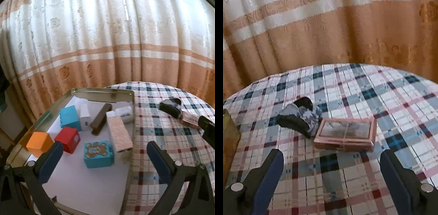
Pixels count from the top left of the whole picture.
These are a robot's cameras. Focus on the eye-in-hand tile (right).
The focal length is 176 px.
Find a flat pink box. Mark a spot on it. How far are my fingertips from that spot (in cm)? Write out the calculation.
Where the fingertips would meet: pixel (332, 154), depth ≈ 12.9 cm
Flat pink box: pixel (345, 132), depth ≈ 20.7 cm
Forward = object depth - fingertip depth = 20.7 - 12.9 = 7.8 cm
Right of the fingertips ≈ 1.7 cm
Down from the fingertips ≈ -0.5 cm
Distance = sqrt(forward^2 + right^2 + down^2) = sqrt(7.8^2 + 1.7^2 + (-0.5)^2) = 8.0 cm
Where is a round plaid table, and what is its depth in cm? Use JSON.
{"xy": [428, 137], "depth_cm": 18.1}
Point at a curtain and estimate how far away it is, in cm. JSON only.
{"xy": [300, 9], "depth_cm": 38.4}
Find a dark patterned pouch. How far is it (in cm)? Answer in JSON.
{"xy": [300, 117], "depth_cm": 22.9}
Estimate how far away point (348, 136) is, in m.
0.20
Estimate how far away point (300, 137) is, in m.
0.24
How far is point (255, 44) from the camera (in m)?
0.43
